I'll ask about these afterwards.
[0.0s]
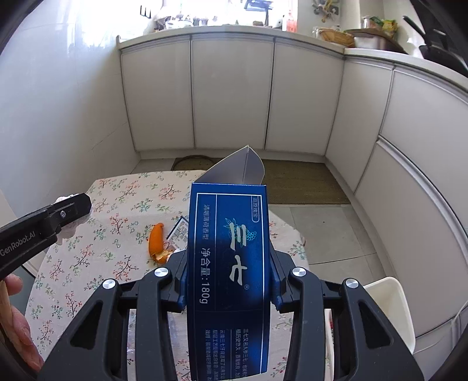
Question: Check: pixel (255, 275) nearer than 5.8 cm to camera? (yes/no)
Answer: No.

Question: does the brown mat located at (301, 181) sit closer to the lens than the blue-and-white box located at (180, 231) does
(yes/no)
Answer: No.

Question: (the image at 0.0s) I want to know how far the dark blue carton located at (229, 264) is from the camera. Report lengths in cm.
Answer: Approx. 8.2 cm.

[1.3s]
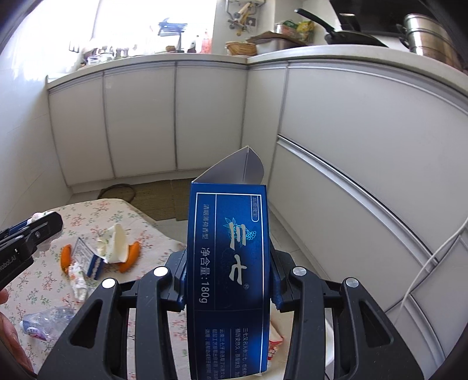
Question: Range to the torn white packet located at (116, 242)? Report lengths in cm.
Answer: Approx. 30.4 cm.

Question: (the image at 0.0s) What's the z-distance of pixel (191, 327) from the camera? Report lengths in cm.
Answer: Approx. 6.9 cm.

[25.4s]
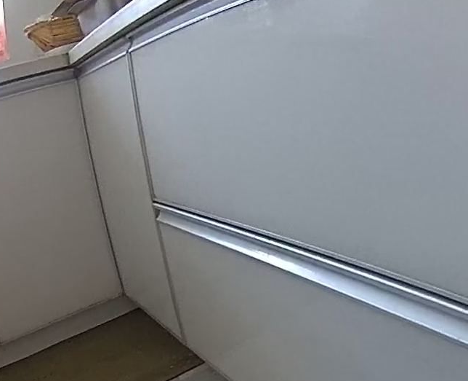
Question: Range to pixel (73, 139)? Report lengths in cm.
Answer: Approx. 113.3 cm.

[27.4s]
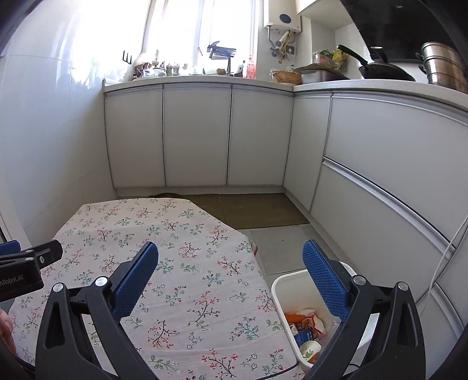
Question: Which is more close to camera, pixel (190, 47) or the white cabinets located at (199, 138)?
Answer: The white cabinets located at (199, 138).

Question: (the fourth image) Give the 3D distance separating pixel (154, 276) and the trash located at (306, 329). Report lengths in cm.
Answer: Approx. 42.6 cm.

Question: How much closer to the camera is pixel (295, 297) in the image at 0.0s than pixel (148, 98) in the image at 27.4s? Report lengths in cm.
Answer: 80.6 cm.

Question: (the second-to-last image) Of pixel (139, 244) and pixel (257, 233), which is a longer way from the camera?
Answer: Pixel (139, 244).

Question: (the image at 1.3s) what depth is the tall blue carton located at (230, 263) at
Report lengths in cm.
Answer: Approx. 8.0 cm.

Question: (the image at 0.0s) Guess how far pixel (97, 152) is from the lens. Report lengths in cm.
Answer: Approx. 65.1 cm.

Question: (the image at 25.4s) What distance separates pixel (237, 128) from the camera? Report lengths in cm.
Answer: Approx. 56.8 cm.

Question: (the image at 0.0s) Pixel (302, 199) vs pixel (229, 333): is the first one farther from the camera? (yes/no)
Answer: Yes.

